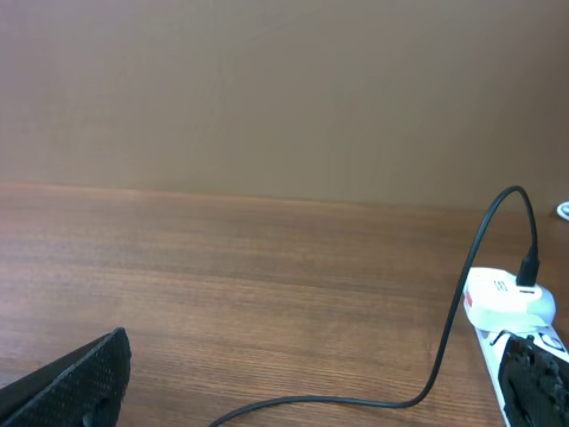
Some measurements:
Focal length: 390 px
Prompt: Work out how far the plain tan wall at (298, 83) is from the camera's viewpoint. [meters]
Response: 0.571 m

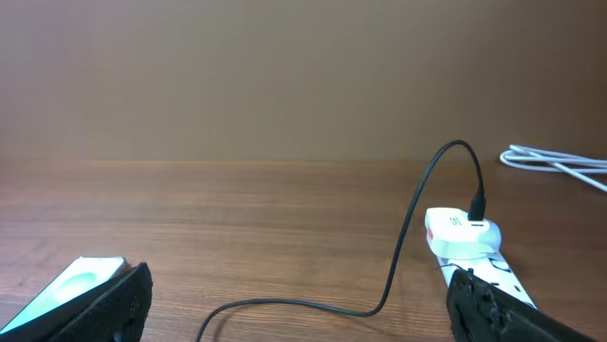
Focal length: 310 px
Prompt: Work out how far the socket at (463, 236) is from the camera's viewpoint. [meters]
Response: 0.319 m

